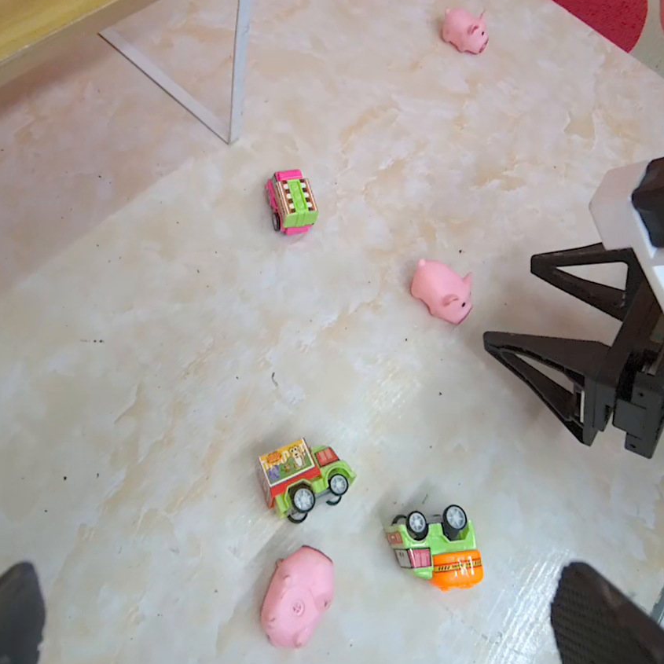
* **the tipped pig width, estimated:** 3.2 centimetres
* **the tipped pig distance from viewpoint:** 26.9 centimetres
